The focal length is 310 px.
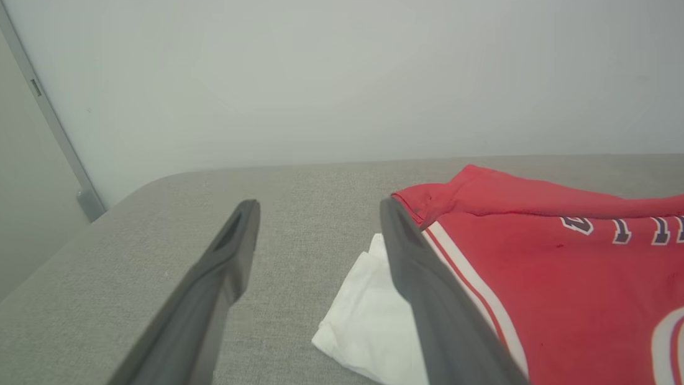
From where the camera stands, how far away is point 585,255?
0.242 metres

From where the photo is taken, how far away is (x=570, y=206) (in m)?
0.264

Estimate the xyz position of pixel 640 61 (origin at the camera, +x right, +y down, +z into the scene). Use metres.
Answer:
(0.552, -0.243, 0.549)

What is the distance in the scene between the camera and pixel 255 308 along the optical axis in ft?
0.807

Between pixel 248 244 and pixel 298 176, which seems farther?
pixel 298 176

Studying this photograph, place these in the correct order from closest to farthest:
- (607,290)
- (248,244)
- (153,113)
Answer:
(248,244), (607,290), (153,113)

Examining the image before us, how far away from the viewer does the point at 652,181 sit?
35.6cm

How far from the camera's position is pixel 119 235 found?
14.15 inches

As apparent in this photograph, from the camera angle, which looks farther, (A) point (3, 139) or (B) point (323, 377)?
(A) point (3, 139)

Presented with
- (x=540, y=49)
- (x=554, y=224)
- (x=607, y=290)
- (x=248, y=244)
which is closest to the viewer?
(x=248, y=244)

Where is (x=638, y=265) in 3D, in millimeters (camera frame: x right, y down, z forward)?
(229, 57, 234)

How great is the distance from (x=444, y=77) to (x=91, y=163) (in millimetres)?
877

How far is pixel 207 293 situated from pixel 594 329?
0.249m

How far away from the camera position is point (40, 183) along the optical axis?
64.4 centimetres

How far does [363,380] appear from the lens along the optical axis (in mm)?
195

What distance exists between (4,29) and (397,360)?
0.917m

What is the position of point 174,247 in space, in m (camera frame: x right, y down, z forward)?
(-0.183, 0.059, 0.322)

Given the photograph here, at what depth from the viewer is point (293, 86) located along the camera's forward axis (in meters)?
0.613

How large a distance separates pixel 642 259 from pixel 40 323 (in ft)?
1.683

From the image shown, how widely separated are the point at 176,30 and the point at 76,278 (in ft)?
1.612

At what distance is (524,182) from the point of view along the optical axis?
33.1cm

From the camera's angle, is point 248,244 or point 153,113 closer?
point 248,244

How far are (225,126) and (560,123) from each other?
703 mm
